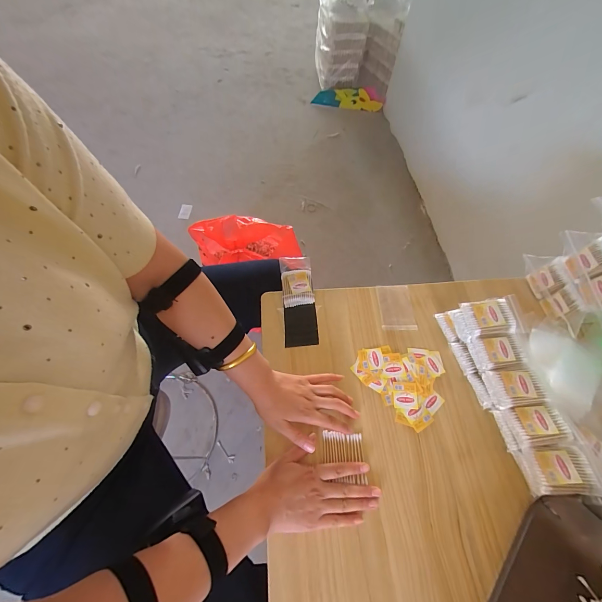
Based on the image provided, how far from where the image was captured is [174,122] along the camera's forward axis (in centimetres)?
170.1

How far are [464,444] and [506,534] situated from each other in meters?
0.12

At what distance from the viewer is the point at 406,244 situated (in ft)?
4.51

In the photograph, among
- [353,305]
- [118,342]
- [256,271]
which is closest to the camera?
[118,342]

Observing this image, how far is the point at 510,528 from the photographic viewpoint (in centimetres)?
41.7

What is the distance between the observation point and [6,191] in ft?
0.55

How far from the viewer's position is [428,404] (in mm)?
495

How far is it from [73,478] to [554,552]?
23.06 inches

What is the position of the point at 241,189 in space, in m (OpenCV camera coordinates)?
(-0.298, -0.557, 1.451)

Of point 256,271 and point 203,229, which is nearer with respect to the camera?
point 256,271

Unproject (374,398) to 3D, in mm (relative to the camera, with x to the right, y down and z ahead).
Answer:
(127, 168, 500)

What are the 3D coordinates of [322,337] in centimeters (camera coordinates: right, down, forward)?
(4.1, 6.9, 55.7)

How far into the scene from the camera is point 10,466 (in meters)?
0.17

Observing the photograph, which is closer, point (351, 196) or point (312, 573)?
point (312, 573)

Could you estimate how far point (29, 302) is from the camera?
0.588 feet

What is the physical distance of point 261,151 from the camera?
5.200 ft

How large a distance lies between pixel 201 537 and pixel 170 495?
0.509 ft

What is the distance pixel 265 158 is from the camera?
1.58 m

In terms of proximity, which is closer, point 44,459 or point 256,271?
point 44,459

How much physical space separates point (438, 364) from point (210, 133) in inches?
65.66

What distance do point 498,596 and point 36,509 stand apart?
53.5 cm

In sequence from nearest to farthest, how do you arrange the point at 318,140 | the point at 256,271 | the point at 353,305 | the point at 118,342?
1. the point at 118,342
2. the point at 353,305
3. the point at 256,271
4. the point at 318,140

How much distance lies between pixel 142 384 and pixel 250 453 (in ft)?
2.28
